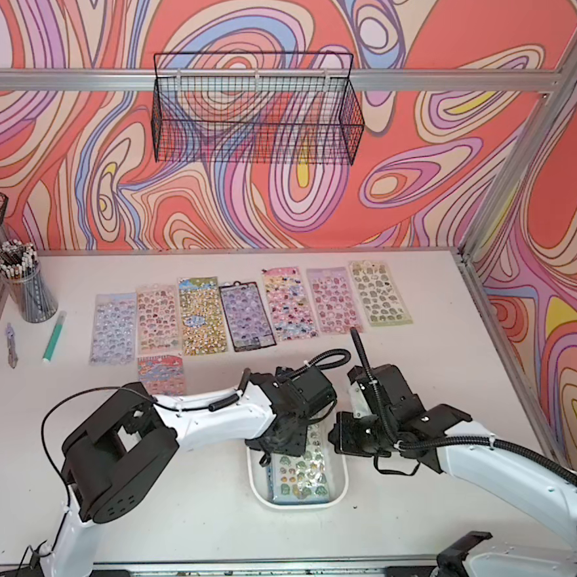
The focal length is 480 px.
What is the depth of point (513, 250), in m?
1.09
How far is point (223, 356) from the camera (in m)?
1.04
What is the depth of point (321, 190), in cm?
113.6
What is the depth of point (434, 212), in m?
1.18
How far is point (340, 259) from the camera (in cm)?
119.2
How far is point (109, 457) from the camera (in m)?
0.50
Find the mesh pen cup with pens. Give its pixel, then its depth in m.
(14, 261), 0.994 m
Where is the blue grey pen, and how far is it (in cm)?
(10, 333), 105.7 cm
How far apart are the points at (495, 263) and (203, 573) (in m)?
0.95
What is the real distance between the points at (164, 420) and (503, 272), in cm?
97.2
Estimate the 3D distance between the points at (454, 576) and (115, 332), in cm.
75.5
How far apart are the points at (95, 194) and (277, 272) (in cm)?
47.6
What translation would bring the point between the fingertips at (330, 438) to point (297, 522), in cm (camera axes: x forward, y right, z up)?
-5.1, -6.9, -12.9
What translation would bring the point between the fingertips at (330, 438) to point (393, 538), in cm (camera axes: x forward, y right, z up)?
-7.0, 8.9, -14.8
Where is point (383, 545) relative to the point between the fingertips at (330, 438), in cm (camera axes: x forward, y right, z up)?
-7.0, 7.2, -16.0
